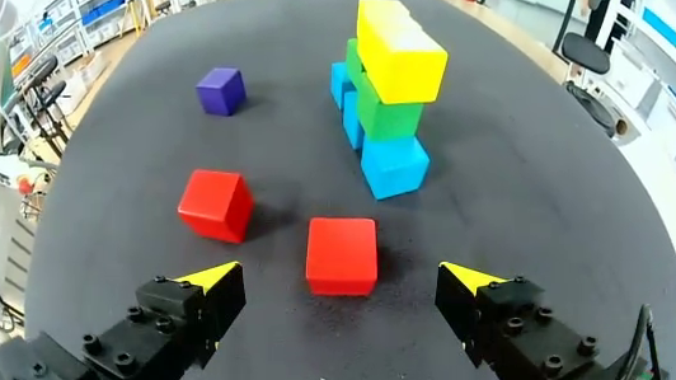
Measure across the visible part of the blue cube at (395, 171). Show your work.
True size ~ 3.4 cm
Opposite edges: (394, 140), (396, 195)
Size in pixels = sqrt((396 - 394)**2 + (195 - 140)**2) = 55 px
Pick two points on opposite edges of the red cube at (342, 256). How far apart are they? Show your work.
True size ~ 3.0 cm
Opposite edges: (306, 256), (376, 256)
Size in pixels = 376 - 306 = 70 px
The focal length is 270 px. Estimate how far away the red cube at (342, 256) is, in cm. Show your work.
Depth = focal length * true size / size in pixels = 270 * 3.0 / 70 = 11.6 cm
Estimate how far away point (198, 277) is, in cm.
7.7
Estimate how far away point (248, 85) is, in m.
0.24
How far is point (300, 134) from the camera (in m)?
0.20
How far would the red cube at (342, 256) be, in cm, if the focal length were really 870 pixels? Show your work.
Depth = focal length * true size / size in pixels = 870 * 3.0 / 70 = 37.3 cm
